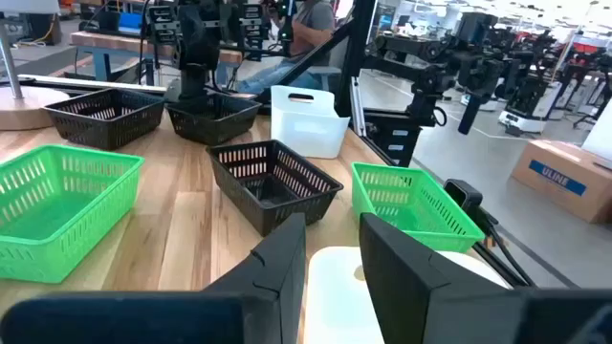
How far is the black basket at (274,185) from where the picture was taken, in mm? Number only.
467

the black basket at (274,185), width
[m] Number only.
0.174

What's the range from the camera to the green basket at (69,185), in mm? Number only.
355

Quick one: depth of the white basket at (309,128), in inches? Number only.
21.7

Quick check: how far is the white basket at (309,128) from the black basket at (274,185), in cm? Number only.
14.0

